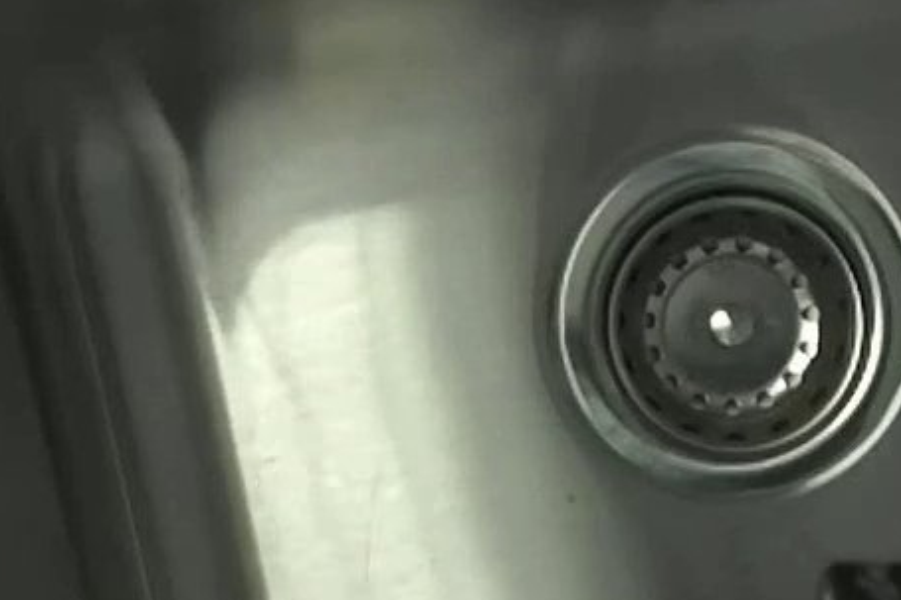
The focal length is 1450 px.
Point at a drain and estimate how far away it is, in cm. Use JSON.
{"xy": [735, 300], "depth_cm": 47.7}
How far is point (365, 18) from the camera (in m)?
0.434
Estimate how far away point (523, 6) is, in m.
0.441
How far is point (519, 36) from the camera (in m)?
0.446
